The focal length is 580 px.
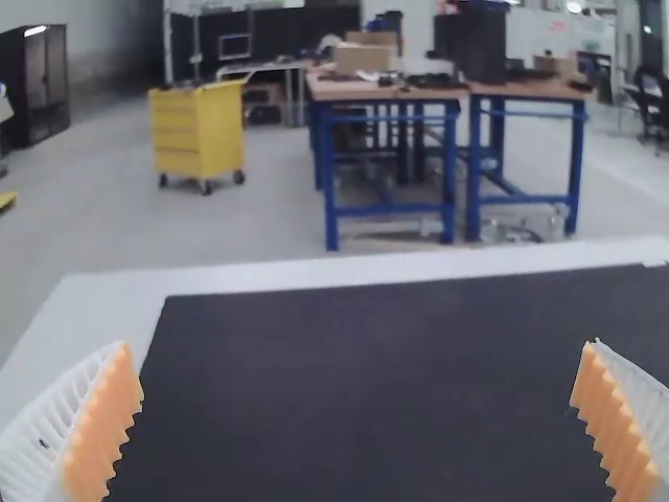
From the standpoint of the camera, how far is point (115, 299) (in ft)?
3.11

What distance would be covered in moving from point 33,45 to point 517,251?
7511 millimetres

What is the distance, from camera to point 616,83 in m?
7.25

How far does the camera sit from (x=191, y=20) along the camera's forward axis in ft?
22.89

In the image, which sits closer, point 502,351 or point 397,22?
point 502,351

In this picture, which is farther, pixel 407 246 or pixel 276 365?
pixel 407 246

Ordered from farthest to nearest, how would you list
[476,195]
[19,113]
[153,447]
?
1. [19,113]
2. [476,195]
3. [153,447]

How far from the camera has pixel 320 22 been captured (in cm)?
695.4

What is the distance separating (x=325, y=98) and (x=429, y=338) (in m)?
2.31

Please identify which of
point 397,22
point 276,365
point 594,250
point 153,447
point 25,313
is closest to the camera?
point 153,447

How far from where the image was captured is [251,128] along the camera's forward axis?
7.25 metres

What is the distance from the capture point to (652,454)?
0.284 feet

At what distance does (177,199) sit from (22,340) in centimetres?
375.3

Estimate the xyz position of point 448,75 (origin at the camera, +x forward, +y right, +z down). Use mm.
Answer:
(3113, 504, -1057)

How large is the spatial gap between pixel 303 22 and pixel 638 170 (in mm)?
4570

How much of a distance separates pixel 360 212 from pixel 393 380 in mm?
2627

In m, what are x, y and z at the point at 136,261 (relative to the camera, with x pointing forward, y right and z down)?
(3.195, -1.327, 0.003)

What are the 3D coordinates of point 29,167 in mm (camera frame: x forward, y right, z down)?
(5944, -4102, -1160)

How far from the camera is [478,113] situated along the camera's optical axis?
3.04 m

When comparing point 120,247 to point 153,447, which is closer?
point 153,447

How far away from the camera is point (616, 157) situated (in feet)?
18.62

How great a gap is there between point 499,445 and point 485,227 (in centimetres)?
293.5

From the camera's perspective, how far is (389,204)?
3.53 metres
